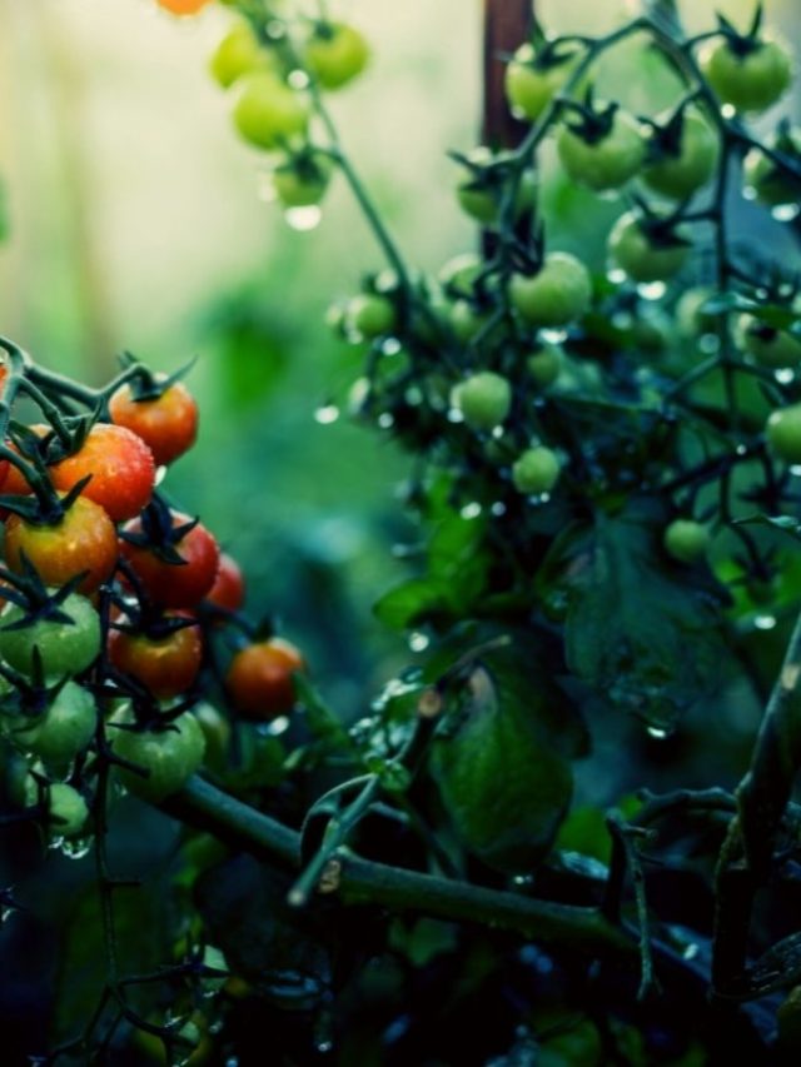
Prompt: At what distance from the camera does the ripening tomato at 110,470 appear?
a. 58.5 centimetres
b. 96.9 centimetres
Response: a

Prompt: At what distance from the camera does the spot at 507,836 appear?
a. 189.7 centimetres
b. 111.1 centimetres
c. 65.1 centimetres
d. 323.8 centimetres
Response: c

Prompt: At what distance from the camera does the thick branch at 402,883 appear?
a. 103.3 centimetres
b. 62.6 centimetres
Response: b

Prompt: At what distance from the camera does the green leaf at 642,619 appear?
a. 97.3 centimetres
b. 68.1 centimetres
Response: b

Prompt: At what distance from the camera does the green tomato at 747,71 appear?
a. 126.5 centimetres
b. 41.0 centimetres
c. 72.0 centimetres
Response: c

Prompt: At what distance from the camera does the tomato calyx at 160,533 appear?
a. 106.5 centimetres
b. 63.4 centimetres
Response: b

